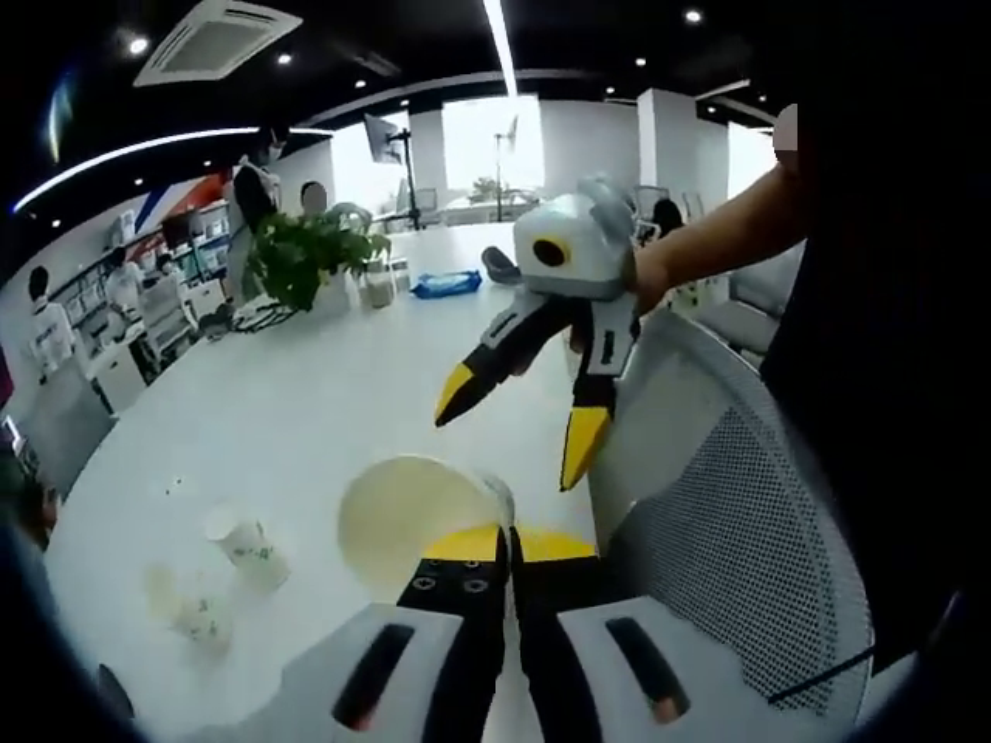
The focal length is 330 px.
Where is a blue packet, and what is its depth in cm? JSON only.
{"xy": [462, 282], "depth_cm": 80.4}
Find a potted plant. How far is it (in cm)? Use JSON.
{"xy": [301, 251], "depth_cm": 59.0}
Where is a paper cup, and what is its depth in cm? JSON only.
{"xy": [404, 503], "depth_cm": 11.3}
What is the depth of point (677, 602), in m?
0.193
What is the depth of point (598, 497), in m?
0.352
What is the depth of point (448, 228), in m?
1.802
